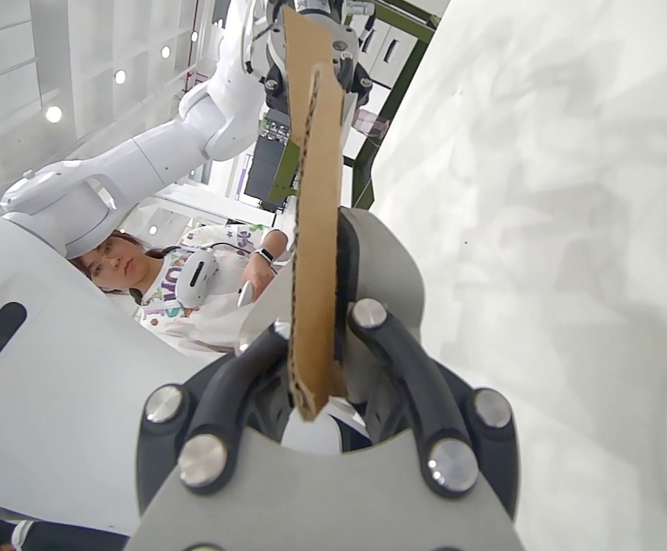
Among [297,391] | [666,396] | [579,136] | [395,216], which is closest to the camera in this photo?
[297,391]

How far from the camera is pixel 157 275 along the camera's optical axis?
94.0cm

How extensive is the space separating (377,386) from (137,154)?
20.43 inches

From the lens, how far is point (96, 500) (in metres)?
0.361

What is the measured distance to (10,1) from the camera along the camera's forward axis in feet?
9.770

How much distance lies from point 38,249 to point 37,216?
0.110 meters

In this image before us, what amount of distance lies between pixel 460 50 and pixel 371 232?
0.447 m

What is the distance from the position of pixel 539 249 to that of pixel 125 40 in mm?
6306

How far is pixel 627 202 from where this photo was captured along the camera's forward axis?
6.69 inches

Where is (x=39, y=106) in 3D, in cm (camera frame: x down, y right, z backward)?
(-212.3, -379.0, -386.7)

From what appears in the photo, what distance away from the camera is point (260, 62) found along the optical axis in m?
0.265

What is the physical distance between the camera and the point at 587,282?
0.620 ft

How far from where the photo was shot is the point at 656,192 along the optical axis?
15.5 cm

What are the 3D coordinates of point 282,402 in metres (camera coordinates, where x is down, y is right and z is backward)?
(0.032, -0.013, -0.089)

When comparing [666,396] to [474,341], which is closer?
[666,396]

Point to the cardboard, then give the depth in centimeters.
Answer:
(316, 193), 9.1 centimeters

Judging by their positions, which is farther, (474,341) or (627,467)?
(474,341)

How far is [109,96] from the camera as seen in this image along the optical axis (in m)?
4.685
